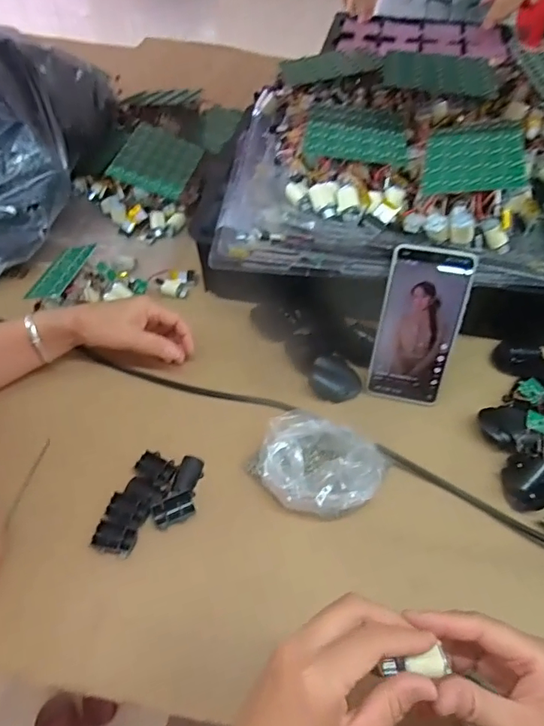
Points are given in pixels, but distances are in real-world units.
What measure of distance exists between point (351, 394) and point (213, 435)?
0.158m

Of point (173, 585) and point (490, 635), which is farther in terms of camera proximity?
point (173, 585)

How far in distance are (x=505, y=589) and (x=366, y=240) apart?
13.31 inches

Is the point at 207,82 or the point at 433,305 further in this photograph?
the point at 207,82

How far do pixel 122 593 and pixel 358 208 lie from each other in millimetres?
414

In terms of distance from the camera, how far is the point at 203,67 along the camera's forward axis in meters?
1.104

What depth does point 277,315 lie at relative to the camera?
0.598 meters

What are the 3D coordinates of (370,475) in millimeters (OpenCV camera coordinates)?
(90, 102, 432)

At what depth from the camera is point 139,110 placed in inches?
30.19

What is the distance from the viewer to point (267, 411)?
1.720ft

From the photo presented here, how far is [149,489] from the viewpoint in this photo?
45.7 cm

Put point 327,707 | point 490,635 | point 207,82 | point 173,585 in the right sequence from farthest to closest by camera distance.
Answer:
point 207,82 → point 173,585 → point 490,635 → point 327,707

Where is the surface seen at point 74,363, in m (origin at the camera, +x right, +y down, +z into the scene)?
(-0.231, 0.000, 0.556)

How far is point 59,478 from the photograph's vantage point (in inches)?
18.45

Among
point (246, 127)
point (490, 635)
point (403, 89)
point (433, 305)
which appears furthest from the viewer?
point (246, 127)

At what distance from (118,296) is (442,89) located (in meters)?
0.458

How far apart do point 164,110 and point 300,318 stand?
1.515 feet

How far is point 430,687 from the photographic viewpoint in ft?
0.854

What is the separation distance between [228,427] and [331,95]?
42.3cm

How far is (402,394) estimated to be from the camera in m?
0.523

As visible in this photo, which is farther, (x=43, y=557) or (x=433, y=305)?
(x=433, y=305)

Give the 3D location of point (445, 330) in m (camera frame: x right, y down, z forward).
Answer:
(0.178, -0.033, 0.487)

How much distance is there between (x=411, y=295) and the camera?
18.82 inches
